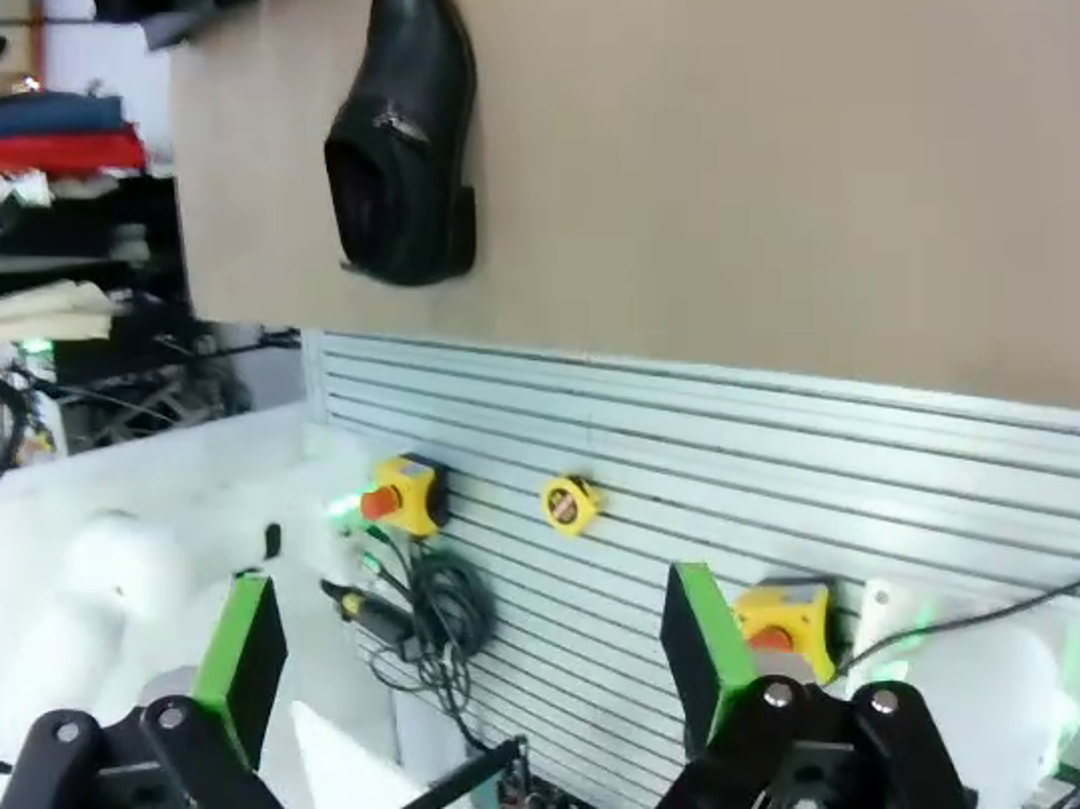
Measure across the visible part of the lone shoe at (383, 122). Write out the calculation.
Actual size ≈ 10.4 cm
Edge pixels: (333, 122), (469, 122)
Apparent size = 469 - 333 = 136 px
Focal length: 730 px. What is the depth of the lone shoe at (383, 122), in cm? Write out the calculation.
Distance from the camera = focal length · actual size / apparent size = 730 · 10.4 / 136 = 55.8 cm
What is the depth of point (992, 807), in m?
0.403
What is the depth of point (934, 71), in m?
0.304
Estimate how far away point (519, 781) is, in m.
0.819
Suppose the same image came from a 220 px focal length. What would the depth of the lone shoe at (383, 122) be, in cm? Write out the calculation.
Distance from the camera = focal length · actual size / apparent size = 220 · 10.4 / 136 = 16.8 cm
